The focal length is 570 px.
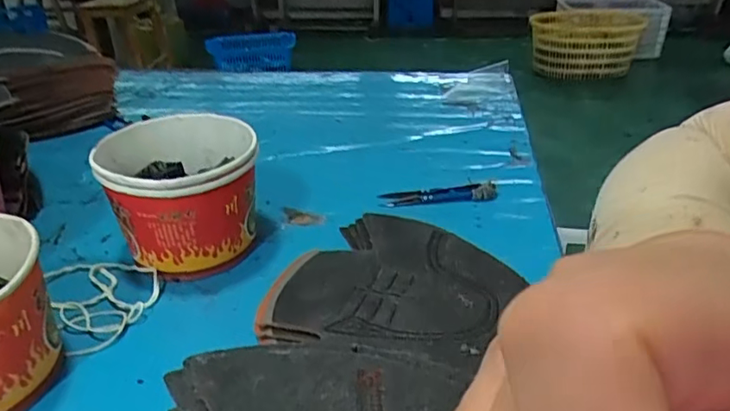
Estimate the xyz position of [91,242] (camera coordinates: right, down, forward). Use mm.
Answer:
(-230, 31, 480)

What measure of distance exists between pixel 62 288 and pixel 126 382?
118 mm

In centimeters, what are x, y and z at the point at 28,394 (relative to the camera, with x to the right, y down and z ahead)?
(-18.9, 10.6, 32.0)

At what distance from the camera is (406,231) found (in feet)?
1.437

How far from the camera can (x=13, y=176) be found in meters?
0.486

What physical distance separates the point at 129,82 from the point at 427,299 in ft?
2.191

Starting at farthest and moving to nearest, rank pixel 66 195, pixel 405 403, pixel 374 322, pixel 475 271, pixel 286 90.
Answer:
pixel 286 90 > pixel 66 195 > pixel 475 271 > pixel 374 322 > pixel 405 403

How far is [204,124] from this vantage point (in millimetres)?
471

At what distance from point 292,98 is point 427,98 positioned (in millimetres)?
183

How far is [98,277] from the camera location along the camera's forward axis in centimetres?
42.7

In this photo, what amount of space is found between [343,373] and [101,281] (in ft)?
0.965

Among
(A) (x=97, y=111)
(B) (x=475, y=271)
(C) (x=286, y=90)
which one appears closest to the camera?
(B) (x=475, y=271)

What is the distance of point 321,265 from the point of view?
0.415 metres

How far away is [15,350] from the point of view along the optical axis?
304mm

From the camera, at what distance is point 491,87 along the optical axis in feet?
2.523

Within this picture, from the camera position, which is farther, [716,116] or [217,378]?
[716,116]

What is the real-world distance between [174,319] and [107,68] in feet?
1.379

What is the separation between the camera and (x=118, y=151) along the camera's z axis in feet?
1.437

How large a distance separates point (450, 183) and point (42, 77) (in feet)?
1.511

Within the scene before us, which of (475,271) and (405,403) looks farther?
(475,271)

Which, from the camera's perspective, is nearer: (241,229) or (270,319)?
(270,319)

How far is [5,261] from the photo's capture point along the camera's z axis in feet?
1.186

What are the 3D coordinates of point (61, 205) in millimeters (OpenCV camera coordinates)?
(-286, 0, 538)
